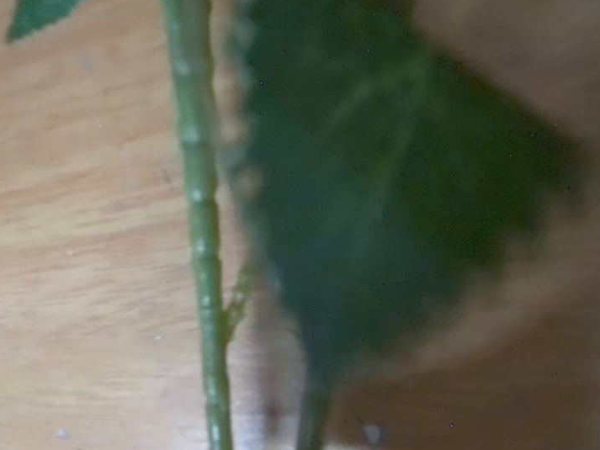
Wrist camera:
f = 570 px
Is the spot at <305, 340> or the spot at <51, 448> the nearer one?
Answer: The spot at <305, 340> is the nearer one.
Less than 300 millimetres between the lens and the spot at <18, 309>?
Answer: yes
The spot at <505, 274> or the spot at <10, 266>: which one is nearer the camera?
Answer: The spot at <505, 274> is closer to the camera.
